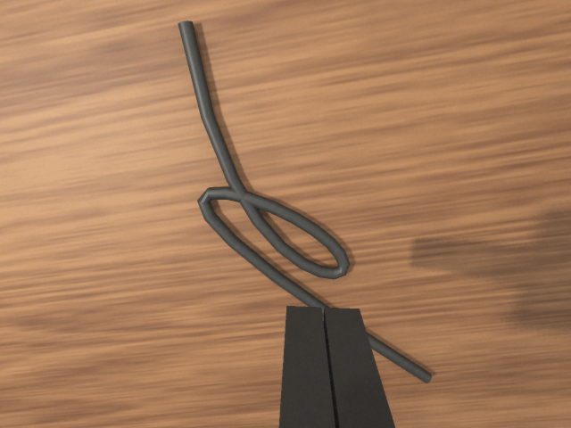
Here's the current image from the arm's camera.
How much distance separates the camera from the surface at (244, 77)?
That's 0.159m.
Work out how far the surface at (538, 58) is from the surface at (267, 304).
Somewhere around 0.188m.
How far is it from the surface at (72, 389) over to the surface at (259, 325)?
Approximately 0.143m.
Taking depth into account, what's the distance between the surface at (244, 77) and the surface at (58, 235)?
I'd say 0.142m.
